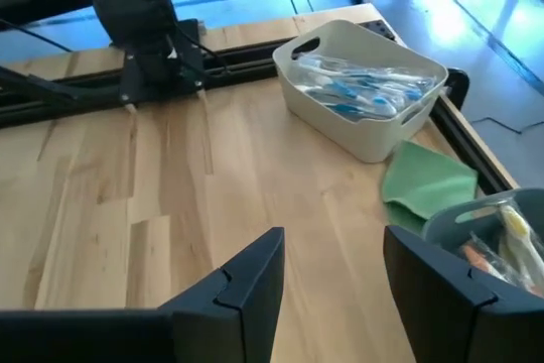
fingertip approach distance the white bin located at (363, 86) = 325 mm.
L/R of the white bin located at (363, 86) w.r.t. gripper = Right.
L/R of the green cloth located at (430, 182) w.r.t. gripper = Right.
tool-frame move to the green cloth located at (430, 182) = Right: 129 mm, then down: 76 mm, then forward: 253 mm.
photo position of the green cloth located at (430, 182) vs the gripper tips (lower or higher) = Higher.
